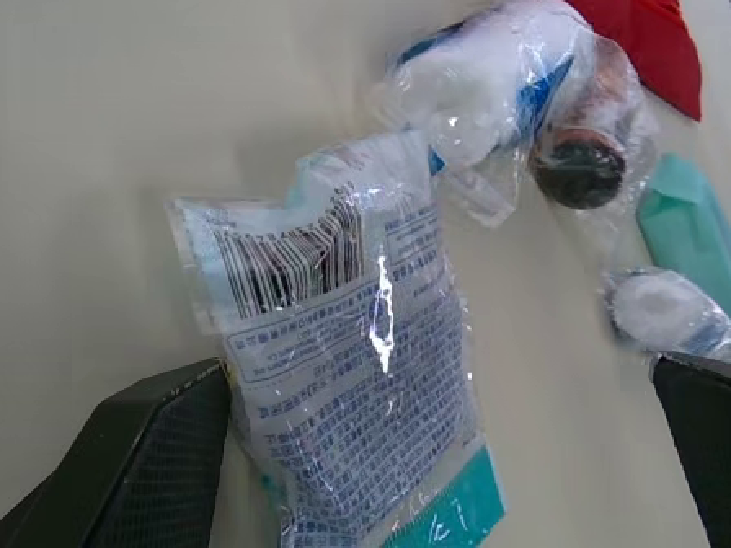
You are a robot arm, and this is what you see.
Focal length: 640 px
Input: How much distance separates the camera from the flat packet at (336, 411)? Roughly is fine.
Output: 10 cm
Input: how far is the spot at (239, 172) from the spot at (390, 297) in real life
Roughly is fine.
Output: 4 cm
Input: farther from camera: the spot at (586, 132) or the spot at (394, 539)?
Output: The spot at (586, 132)
